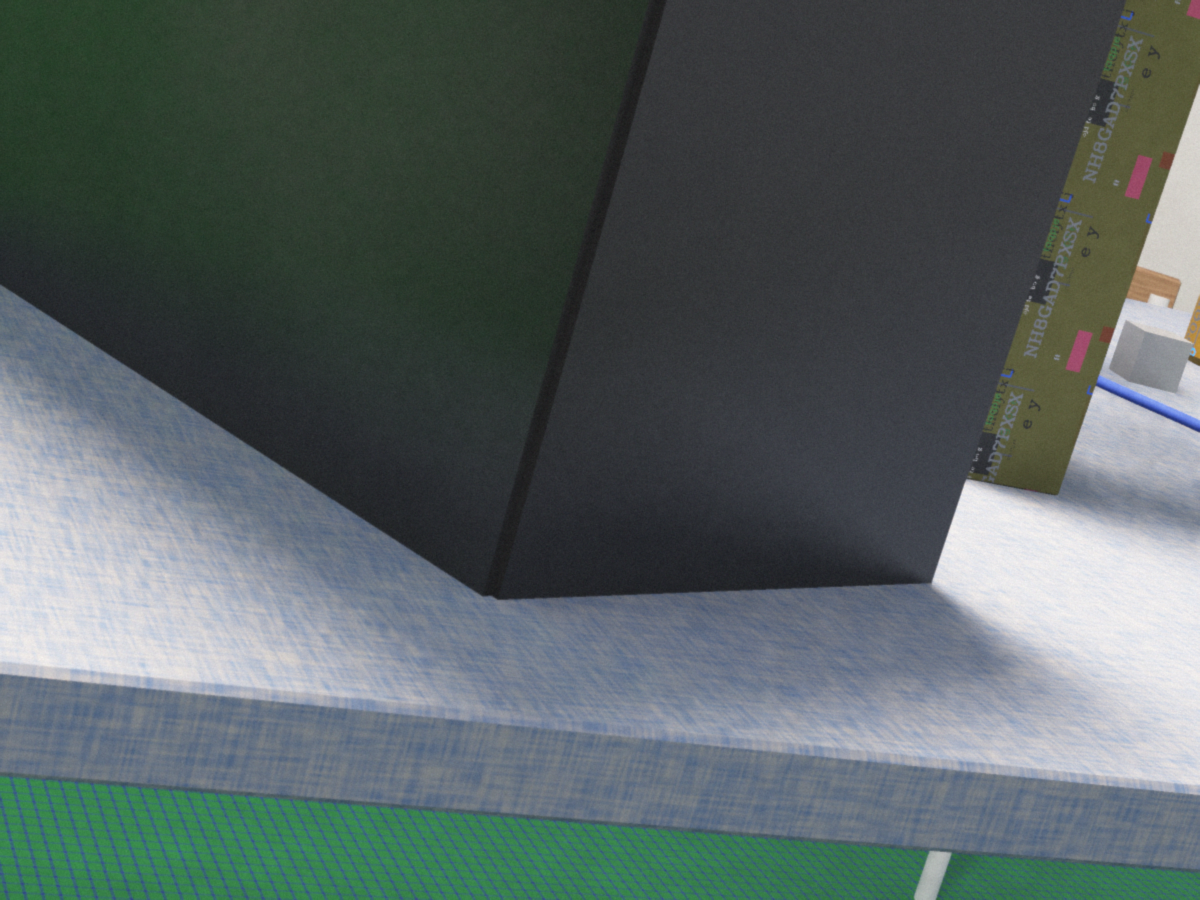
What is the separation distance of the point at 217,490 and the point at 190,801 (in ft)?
6.451

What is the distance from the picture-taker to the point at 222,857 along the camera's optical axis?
2393 millimetres

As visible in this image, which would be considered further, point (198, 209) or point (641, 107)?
point (198, 209)

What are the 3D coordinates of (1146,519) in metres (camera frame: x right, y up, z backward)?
(0.244, -0.031, -0.945)

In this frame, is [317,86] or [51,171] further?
[51,171]

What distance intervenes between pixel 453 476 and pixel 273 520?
53 millimetres

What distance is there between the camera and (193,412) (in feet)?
2.253

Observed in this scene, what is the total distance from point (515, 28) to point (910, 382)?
7.29 inches

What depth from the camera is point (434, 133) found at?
60.9cm

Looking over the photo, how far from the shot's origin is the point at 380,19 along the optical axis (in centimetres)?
62.7

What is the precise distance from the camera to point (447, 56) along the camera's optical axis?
606 millimetres

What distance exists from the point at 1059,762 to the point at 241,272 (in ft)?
0.962

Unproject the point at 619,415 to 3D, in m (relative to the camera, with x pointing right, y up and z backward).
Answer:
(0.005, 0.010, -0.597)

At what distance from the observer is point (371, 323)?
627mm

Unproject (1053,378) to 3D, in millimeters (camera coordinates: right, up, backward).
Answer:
(197, 31, -918)

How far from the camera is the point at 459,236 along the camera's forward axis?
0.600m

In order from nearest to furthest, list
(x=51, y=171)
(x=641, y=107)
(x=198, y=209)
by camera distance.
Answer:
1. (x=641, y=107)
2. (x=198, y=209)
3. (x=51, y=171)

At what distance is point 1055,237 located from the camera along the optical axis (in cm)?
89.6

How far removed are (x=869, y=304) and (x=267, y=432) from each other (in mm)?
192

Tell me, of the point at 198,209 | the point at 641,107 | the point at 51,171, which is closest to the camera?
the point at 641,107

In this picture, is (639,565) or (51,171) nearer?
(639,565)

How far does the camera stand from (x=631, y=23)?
0.555 meters

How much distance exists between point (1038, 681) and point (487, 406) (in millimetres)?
200
